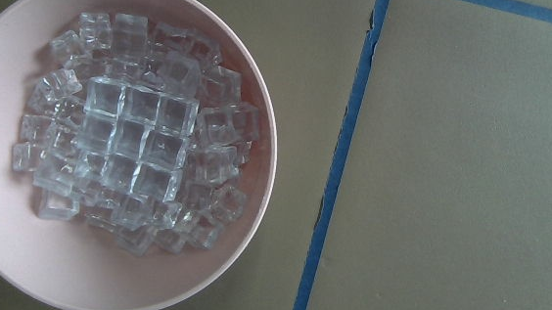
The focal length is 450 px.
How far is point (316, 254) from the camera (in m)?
0.356
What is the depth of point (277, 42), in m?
0.353
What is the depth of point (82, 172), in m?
0.312
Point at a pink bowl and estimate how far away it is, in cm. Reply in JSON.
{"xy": [69, 265], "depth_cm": 30.3}
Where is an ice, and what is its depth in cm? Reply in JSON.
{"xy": [56, 206], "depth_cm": 31.7}
